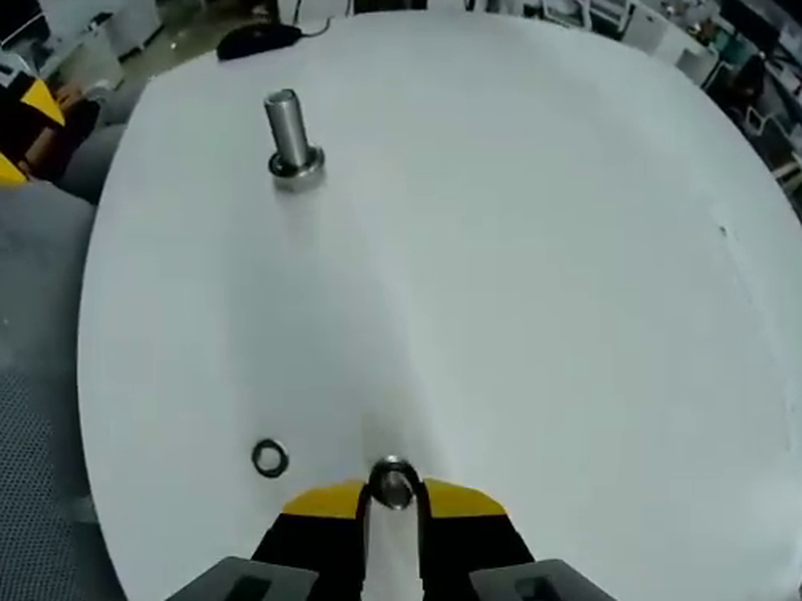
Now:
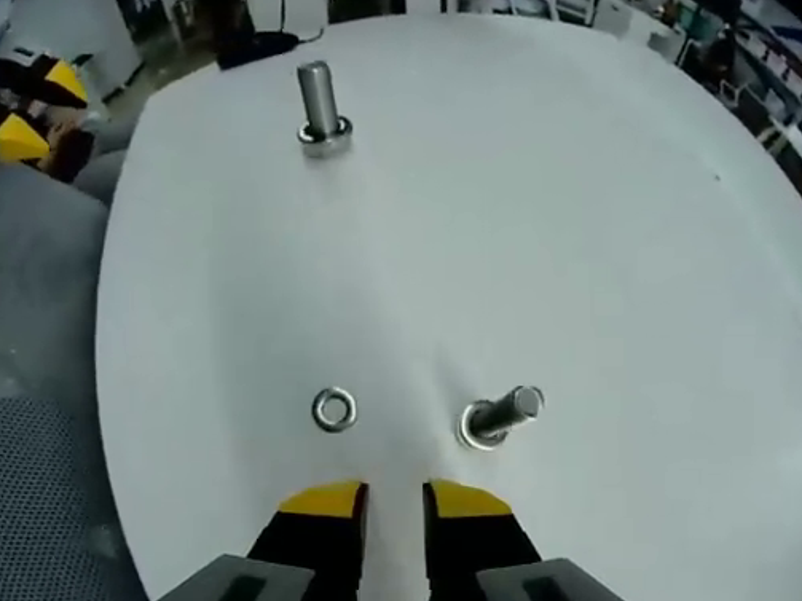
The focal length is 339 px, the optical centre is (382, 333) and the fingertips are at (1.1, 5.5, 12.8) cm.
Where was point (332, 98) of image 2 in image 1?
[303, 131]
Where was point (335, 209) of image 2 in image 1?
[304, 243]
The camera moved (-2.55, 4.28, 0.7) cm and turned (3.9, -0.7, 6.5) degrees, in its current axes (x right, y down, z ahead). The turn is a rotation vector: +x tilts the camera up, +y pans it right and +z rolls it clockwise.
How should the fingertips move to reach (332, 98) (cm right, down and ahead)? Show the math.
Same point in image 1: (303, 131)
Lens distortion: too large to triangulate
Estimated depth: about 17.0 cm
Right of the camera: about -3.1 cm
Down from the camera: about -14.5 cm
Offset = (right, down, depth) - fingertips = (-3.1, -14.5, 17.0) - (1.1, 5.5, 12.8) = (-4.2, -20.0, 4.2) cm
Would closing now pinch that exact spot? no
